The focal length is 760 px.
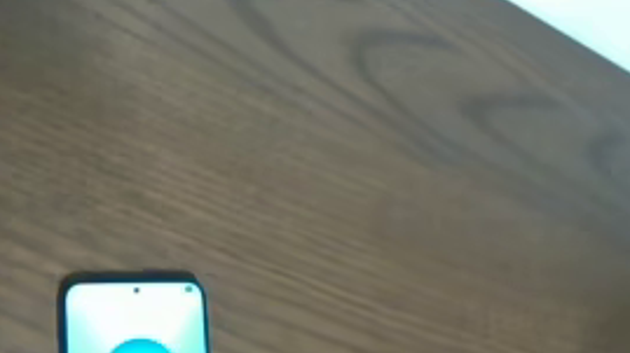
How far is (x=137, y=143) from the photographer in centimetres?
38.2

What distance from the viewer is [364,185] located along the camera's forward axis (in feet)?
1.56

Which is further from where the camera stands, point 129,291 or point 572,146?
point 572,146

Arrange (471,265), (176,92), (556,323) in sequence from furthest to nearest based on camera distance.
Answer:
1. (556,323)
2. (471,265)
3. (176,92)

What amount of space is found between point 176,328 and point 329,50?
210 mm

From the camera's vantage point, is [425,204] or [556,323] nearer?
[425,204]

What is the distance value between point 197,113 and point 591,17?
36.5 cm

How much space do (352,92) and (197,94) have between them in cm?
11.4

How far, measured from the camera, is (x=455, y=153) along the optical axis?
1.755ft

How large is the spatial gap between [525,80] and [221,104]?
0.28 meters

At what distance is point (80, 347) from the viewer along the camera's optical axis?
1.078 feet

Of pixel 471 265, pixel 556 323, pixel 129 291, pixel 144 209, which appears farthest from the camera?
pixel 556 323

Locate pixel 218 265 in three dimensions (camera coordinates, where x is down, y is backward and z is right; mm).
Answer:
(46, -395, -51)

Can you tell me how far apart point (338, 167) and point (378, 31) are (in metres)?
0.11

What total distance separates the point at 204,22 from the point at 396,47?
0.491ft

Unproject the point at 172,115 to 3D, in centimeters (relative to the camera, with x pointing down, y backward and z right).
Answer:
(-3.2, -39.9, -7.6)

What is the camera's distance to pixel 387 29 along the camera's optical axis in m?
0.52

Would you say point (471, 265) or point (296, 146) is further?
point (471, 265)

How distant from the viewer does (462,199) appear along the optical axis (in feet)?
1.73

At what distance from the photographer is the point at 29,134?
0.34 metres

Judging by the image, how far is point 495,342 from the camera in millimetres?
513

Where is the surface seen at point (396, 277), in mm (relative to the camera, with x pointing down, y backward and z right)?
(61, -474, 47)

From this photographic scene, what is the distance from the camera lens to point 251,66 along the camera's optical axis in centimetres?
44.2
